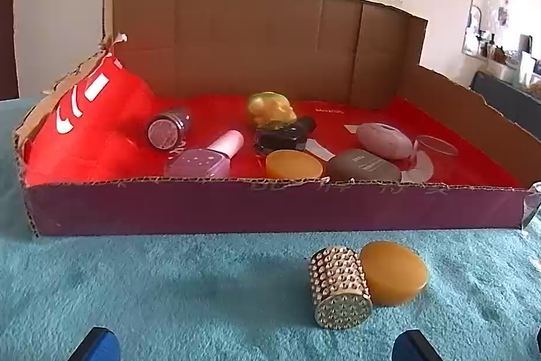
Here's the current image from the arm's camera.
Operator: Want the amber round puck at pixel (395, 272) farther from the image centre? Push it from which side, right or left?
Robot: left
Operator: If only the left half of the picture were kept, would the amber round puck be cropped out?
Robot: yes
